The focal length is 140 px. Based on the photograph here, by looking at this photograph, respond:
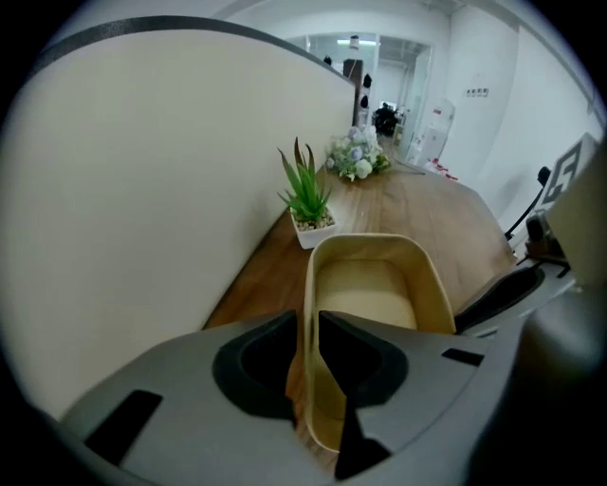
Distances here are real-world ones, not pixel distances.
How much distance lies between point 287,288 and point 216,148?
0.545 ft

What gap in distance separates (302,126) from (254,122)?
126 mm

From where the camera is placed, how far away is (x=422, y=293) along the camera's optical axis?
12.0cm

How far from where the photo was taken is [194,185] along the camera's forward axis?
100 mm

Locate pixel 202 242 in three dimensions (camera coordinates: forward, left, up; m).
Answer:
(0.123, 0.102, -0.002)

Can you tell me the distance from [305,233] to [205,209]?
0.110 m

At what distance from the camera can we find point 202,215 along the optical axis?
116 millimetres

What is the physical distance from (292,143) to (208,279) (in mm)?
236

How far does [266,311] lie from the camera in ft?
0.490

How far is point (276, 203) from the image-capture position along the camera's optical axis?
229 millimetres

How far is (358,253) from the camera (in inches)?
5.74

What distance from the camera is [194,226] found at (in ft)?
0.365

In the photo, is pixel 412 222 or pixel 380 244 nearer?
pixel 380 244

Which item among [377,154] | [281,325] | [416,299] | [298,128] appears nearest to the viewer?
[281,325]

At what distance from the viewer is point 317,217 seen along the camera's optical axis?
0.173 meters

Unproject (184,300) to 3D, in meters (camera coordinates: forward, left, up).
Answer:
(0.113, 0.123, -0.060)

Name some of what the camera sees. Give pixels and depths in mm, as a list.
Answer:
- top container [375, 294]: 136 mm

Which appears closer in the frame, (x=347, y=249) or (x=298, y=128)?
(x=347, y=249)
